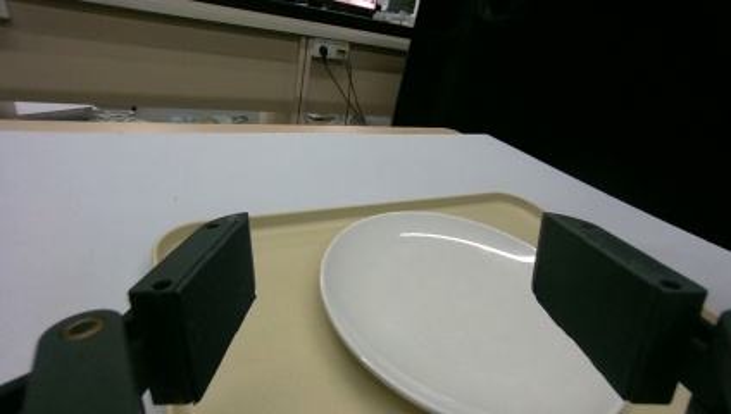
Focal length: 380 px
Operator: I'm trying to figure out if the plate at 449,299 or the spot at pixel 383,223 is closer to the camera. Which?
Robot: plate at 449,299
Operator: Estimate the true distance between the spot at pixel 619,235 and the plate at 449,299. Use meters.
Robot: 0.280
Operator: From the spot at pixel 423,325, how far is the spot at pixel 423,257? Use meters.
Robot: 0.080
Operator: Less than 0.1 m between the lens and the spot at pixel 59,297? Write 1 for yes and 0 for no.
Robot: 0
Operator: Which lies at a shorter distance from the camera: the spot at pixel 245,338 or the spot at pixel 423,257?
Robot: spot at pixel 245,338
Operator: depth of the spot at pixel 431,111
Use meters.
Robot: 1.568
